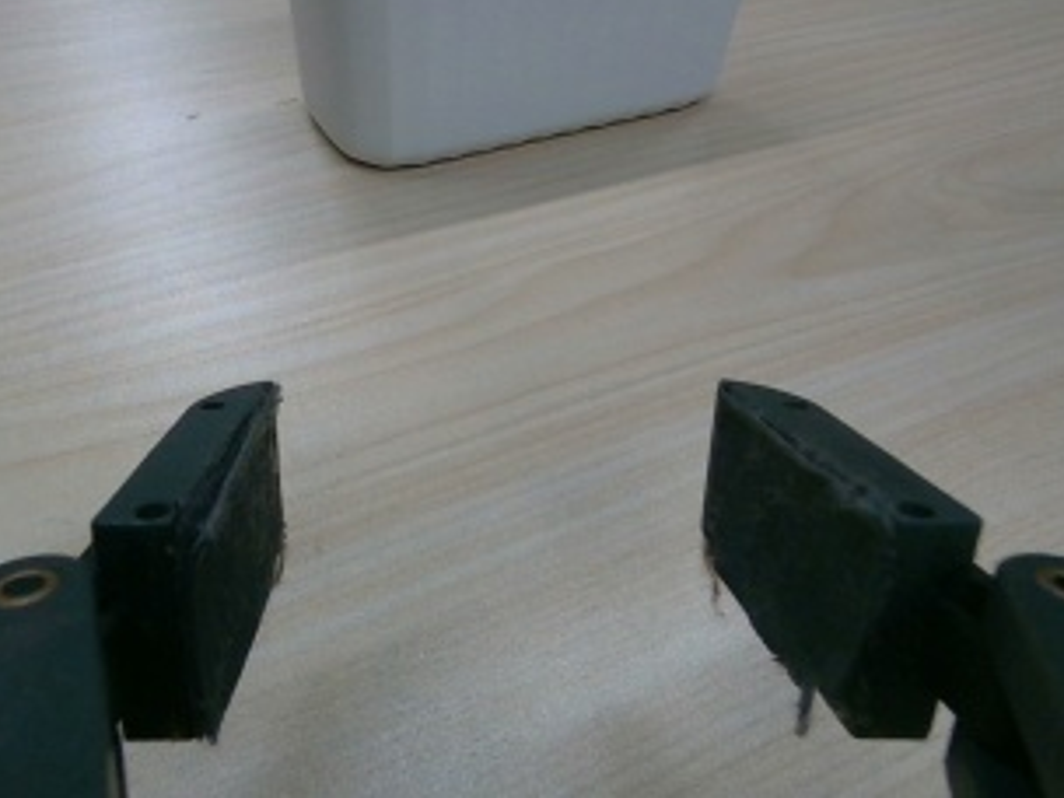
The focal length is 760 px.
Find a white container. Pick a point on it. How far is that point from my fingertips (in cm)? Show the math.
Where the fingertips would meet: pixel (498, 429), depth ≈ 11.4 cm
White container: pixel (467, 54), depth ≈ 21.3 cm
Forward = object depth − fingertip depth = 21.3 − 11.4 = 9.9 cm
Right of the fingertips ≈ 0.0 cm
Down from the fingertips ≈ -9.9 cm
Straight-line distance = √(forward² + right² + down²) = √(9.9² + 0.0² + (-9.9)²) = 14.0 cm
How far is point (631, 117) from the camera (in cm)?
25.7
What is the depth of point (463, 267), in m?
0.199
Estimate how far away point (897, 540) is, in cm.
6.7
